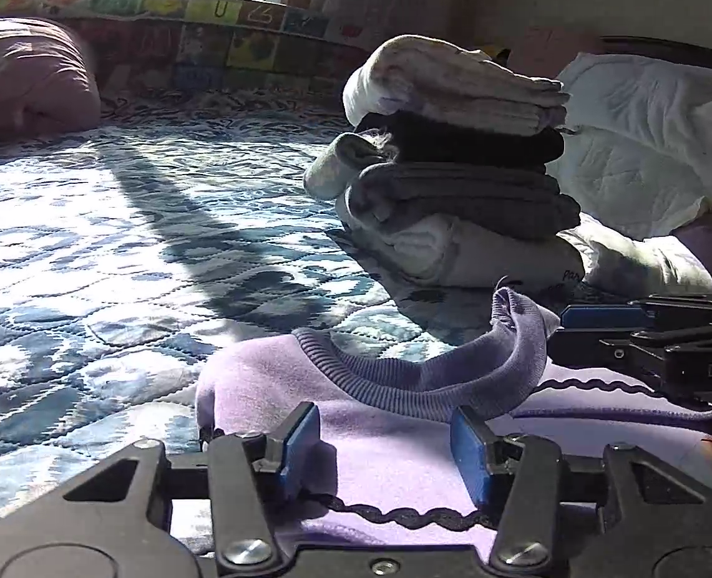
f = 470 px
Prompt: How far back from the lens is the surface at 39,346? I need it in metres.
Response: 0.220

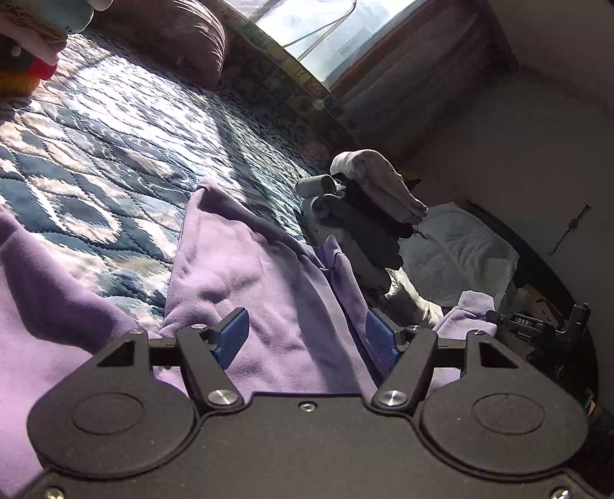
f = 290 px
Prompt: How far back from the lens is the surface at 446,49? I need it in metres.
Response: 1.501

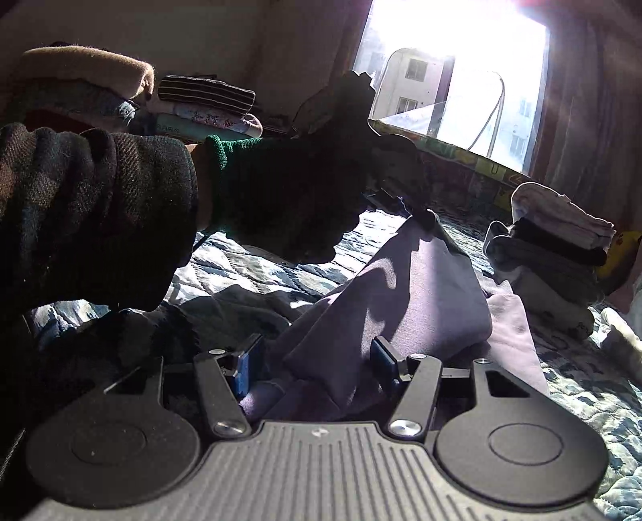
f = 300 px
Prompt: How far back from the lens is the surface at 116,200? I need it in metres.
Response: 0.114

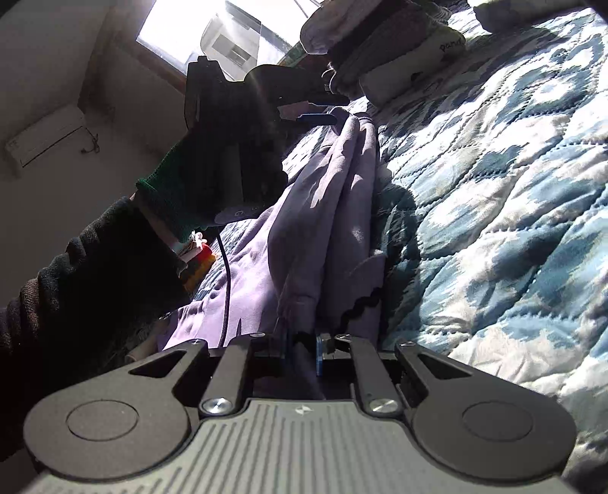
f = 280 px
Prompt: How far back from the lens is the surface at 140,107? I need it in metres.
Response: 1.960

